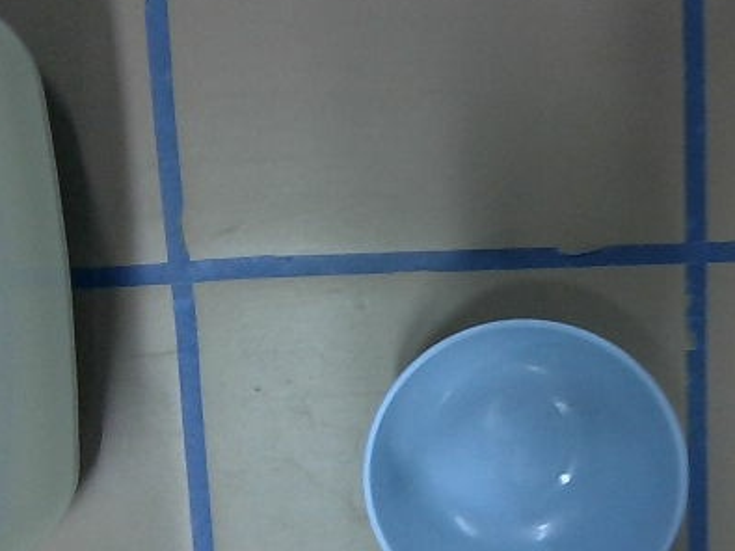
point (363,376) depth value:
16.3in
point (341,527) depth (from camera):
16.6in
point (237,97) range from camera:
15.9in
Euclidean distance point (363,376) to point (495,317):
2.7in
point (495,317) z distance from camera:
16.0in
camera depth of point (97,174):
16.2in
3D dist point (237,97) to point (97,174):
2.9in
